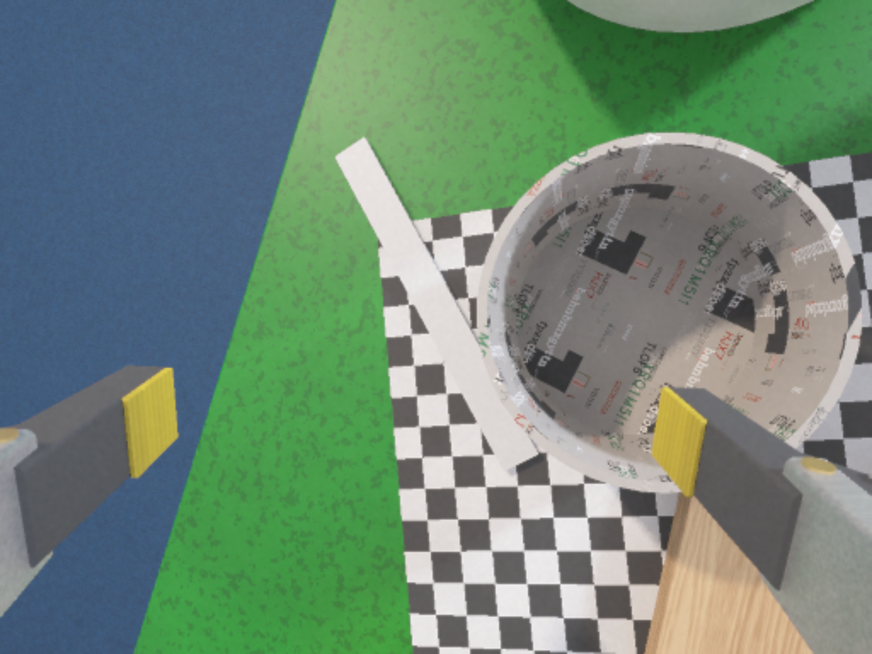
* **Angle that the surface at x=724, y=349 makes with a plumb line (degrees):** 90
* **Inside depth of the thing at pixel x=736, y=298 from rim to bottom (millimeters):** 69
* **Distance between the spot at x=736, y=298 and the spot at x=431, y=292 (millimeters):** 124
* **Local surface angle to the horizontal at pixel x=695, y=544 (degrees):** 0
